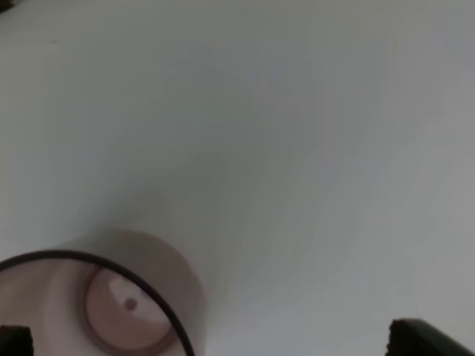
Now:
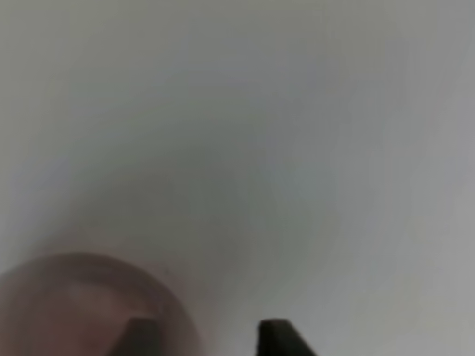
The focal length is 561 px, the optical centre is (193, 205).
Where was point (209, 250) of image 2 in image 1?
[216, 221]
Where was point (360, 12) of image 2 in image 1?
[315, 66]
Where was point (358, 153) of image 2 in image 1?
[316, 156]
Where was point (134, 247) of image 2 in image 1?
[165, 219]
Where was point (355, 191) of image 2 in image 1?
[315, 182]
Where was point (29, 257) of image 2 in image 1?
[94, 225]
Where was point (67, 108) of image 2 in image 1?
[124, 125]
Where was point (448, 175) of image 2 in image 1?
[376, 172]
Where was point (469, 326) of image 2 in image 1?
[395, 276]
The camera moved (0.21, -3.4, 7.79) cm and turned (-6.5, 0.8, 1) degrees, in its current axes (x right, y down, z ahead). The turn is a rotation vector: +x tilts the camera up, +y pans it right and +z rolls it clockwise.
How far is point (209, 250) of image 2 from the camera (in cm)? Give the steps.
Match in image 1: (216, 221)
Lens distortion: small
With the camera's turn undone = (216, 221) rotated by (6.5, -0.8, -1) degrees = (208, 157)
Parallax in y = 157 − 250 = -93 px
Pixels from centre = 157 − 205 = -48 px
Depth = (focal length × move down − pixels from centre × move ahead) ÷ parallax = (561 × (-3.4) − (-48) × 7.79) ÷ (-93) = (-1907.4 − (-373.92)) ÷ (-93) = -1533.48 ÷ (-93) = 16.5 cm
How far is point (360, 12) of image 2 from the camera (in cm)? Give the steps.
Match in image 1: (315, 66)
Lens distortion: small
With the camera's turn undone = (315, 66) rotated by (6.5, -0.8, -1) degrees = (308, -5)
Parallax in x = 308 − 360 = -52 px
Pixels from centre = 308 − 193 = 115 px
Depth = (focal length × move right − pixels from centre × move ahead) ÷ parallax = (561 × 0.21 − 115 × 7.79) ÷ (-52) = (117.81 − 895.85) ÷ (-52) = -778.04 ÷ (-52) = 15.0 cm
